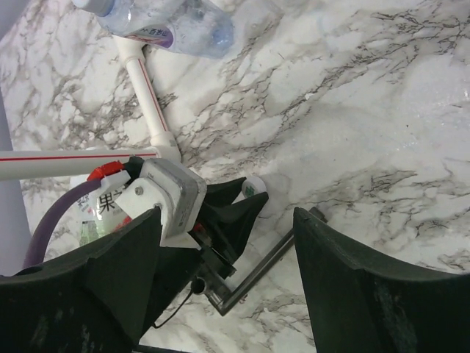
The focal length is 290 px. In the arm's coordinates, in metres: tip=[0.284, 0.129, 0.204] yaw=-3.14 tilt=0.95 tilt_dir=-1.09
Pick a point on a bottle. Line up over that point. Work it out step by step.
Bottle: at (193, 27)
Where the gripper would land: (329, 187)
Error right in the image ~ -0.115 m
Error up in the image ~ 0.165 m
Image right, in the arm's axes = (cos(yaw), sin(yaw)) = (cos(-3.14), sin(-3.14)) = (-1.000, -0.002)
Image up, in the arm's axes = (-sin(yaw), cos(yaw)) = (0.002, -1.000)
Move = error right * image right + error up * image up = -0.115 * (-1.000, -0.002) + 0.165 * (0.002, -1.000) = (0.115, -0.165) m
Target = tip + move = (0.284, 0.129) + (0.115, -0.165) = (0.399, -0.036) m
Length of the move = sqrt(0.115**2 + (-0.165)**2) = 0.201 m
Lined up already (within 0.02 m)? 0.201 >= 0.02, so no
